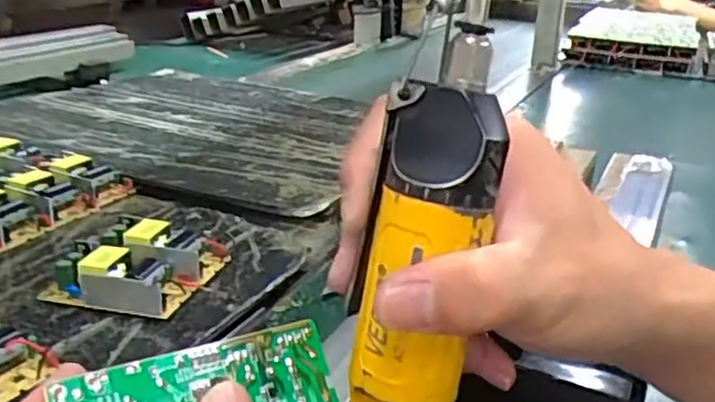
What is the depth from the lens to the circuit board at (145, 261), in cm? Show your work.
Edges: (37, 298), (229, 252)
Actual span across the line of sight ~ 12.7 cm
Span in the image = sqrt((229 - 37)**2 + (298 - 252)**2) = 197 px
Focal length ~ 720 px
Distance from the camera = focal length * actual span / span in the image = 720 * 12.7 / 197 = 46.4 cm
